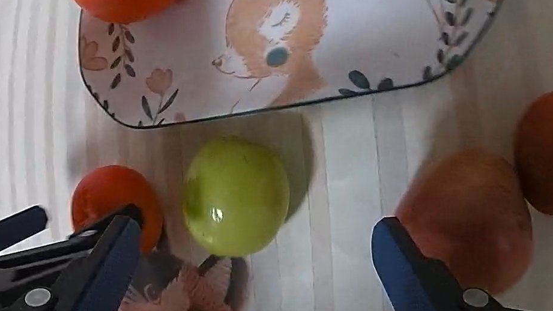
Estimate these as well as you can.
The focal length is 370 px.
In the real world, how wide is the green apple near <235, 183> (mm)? about 52 millimetres
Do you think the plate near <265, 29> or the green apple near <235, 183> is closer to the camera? the green apple
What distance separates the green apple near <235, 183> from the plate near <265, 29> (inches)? about 3.7 inches
